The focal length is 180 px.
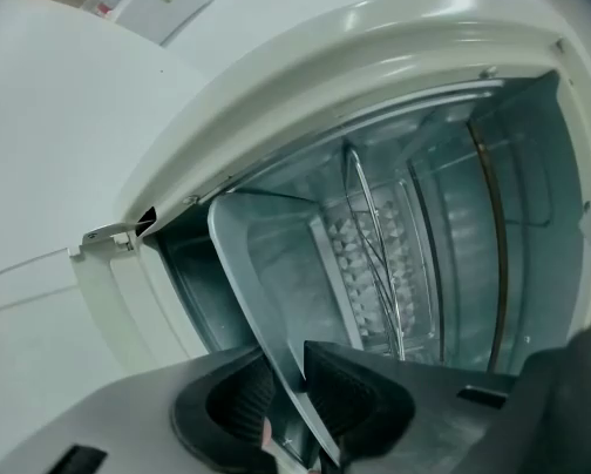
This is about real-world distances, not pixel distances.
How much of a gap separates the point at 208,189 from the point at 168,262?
0.206 feet

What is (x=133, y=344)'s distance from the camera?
0.199 feet

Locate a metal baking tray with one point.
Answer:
(265, 272)

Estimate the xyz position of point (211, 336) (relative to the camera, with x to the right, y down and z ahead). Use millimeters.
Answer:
(-60, 70, 107)

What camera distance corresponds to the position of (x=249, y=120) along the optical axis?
0.153 feet

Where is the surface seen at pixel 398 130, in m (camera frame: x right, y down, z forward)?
(0.047, -0.050, 0.071)

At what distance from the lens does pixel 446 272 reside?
20.2cm

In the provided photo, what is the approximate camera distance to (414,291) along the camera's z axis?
26.2 cm

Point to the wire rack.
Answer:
(378, 250)

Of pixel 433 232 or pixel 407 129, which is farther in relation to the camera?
pixel 433 232

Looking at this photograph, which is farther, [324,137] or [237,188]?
[237,188]

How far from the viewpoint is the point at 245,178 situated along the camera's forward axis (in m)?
0.086

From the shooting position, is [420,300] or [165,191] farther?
[420,300]

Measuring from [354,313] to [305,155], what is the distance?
30.3cm

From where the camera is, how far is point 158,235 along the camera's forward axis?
0.298 ft

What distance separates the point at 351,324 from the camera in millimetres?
283

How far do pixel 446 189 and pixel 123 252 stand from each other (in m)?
0.314

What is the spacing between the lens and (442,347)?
21.2 centimetres

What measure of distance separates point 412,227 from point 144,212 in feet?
1.029
